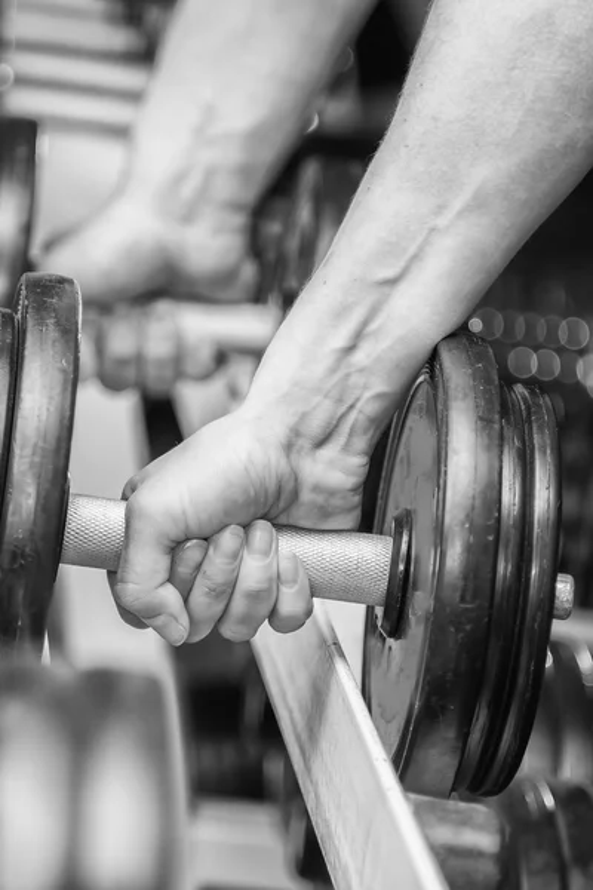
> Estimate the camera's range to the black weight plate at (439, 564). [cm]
Roughly 75.0 centimeters.
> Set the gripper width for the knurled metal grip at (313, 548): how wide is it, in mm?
Roughly 33 millimeters.
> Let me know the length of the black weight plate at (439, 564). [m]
Roughly 0.186 meters.
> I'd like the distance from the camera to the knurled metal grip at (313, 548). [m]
Roughly 0.822 meters.
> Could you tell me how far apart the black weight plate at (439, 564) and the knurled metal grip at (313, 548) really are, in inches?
Roughly 3.4 inches.
